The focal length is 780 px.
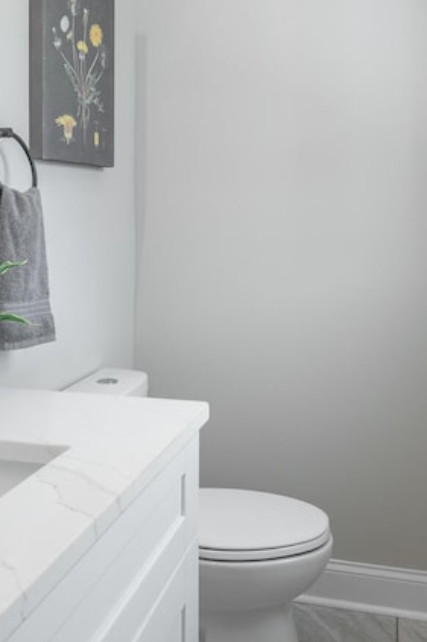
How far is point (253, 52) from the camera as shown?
7.82 feet

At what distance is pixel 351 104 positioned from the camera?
2.32m

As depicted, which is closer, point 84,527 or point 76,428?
point 84,527

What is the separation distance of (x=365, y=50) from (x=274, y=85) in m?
0.30

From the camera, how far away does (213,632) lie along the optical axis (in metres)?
2.03

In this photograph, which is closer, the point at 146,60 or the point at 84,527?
the point at 84,527

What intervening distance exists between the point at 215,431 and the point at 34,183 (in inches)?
44.3

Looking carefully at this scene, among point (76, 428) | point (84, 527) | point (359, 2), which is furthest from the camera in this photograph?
point (359, 2)

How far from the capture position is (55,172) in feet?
6.53

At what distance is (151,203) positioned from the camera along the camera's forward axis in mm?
2536

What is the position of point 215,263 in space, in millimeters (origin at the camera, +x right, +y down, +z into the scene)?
(5, -190, 2511)

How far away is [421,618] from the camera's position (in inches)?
96.6

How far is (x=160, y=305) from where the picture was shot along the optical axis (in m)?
2.58

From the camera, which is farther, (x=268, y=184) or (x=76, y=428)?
(x=268, y=184)

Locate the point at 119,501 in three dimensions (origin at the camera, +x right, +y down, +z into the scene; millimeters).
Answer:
(-113, 210, 967)

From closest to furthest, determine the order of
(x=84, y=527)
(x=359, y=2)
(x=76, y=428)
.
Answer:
(x=84, y=527)
(x=76, y=428)
(x=359, y=2)

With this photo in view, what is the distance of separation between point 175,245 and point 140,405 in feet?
4.07

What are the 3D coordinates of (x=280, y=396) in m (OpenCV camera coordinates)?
(0.21, 0.23, 2.51)

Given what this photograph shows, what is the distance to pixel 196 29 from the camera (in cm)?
242

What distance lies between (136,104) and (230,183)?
0.42 m

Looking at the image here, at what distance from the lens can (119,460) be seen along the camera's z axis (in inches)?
42.8

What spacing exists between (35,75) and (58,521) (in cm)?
125

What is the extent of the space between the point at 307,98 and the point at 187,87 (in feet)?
1.30
